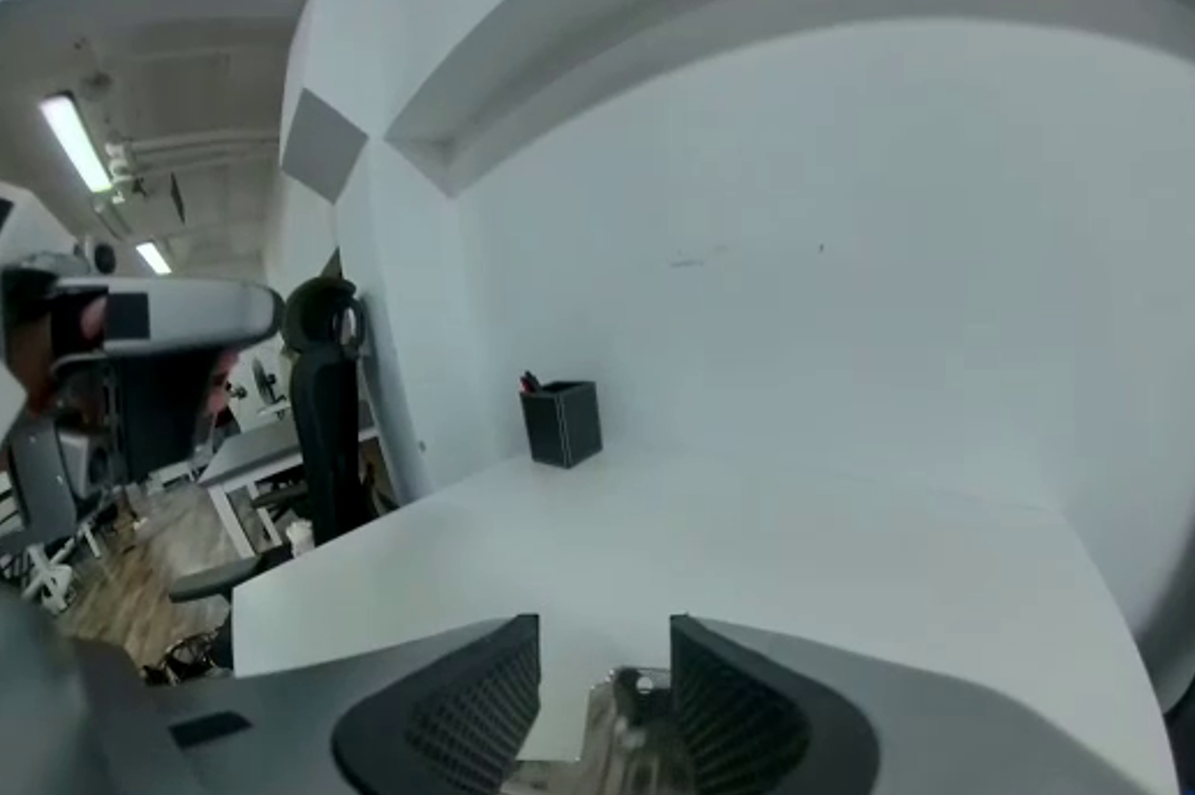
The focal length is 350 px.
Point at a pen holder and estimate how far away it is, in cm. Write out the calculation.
Pixel: (565, 424)
Endpoints: (527, 429), (598, 419)
Size in the image = √((598 − 527)² + (429 − 419)²) = 72 px
True size ≈ 11.3 cm
Distance from the camera = focal length × true size ÷ size in the image = 350 × 11.3 ÷ 72 = 54.9 cm
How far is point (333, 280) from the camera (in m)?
0.61
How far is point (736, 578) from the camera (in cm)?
27.8
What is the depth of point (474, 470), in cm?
88.8
